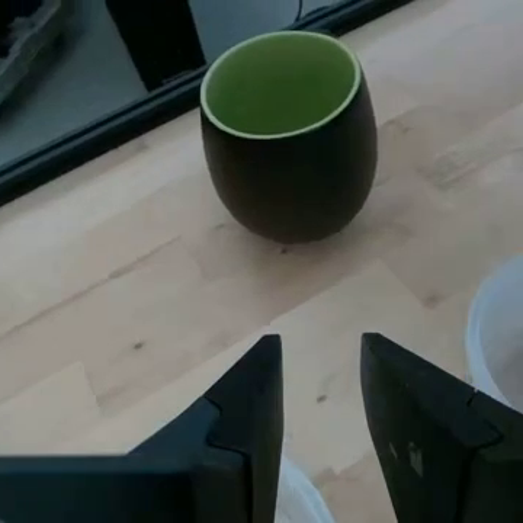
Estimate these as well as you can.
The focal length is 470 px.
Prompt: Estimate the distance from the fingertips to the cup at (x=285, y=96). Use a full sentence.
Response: The straight-line distance between the gripper tips and the cup at (x=285, y=96) is 8.2 inches.

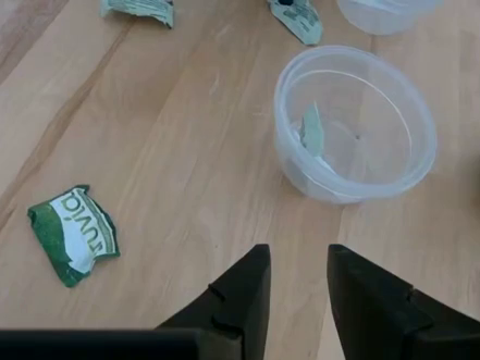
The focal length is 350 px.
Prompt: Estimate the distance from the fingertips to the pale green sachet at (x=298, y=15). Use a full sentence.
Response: The straight-line distance between the gripper tips and the pale green sachet at (x=298, y=15) is 10.4 inches.

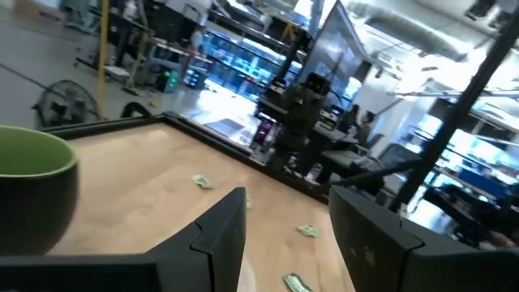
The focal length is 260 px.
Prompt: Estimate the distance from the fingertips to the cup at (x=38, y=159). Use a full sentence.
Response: The straight-line distance between the gripper tips and the cup at (x=38, y=159) is 10.3 inches.

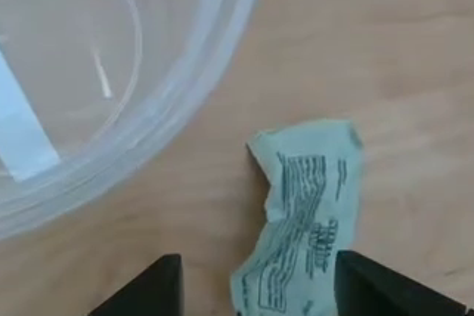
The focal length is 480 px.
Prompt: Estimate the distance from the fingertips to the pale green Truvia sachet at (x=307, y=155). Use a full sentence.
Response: The straight-line distance between the gripper tips and the pale green Truvia sachet at (x=307, y=155) is 1.2 inches.

